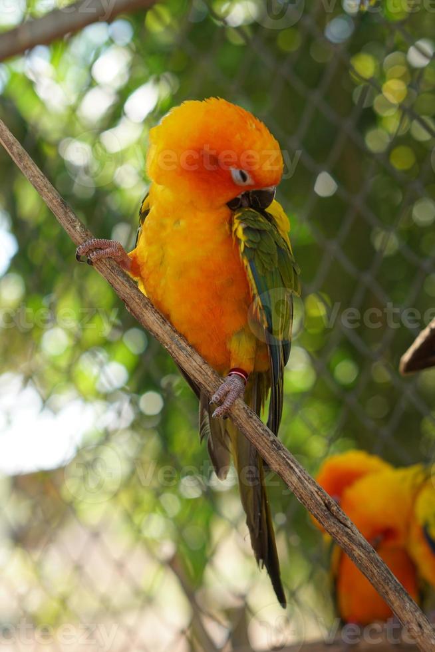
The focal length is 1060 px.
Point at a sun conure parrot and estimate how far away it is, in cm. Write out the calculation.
Position in the image: (220, 277)
Opposite edges: (196, 102), (280, 601)
Apparent size = √((280 − 196)² + (601 − 102)²) = 506 px
Actual size ≈ 27.0 cm
Distance = focal length × actual size / apparent size = 1060 × 27.0 / 506 = 56.6 cm
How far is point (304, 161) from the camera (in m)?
0.764
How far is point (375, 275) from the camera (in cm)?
76.6
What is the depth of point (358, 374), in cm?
78.3
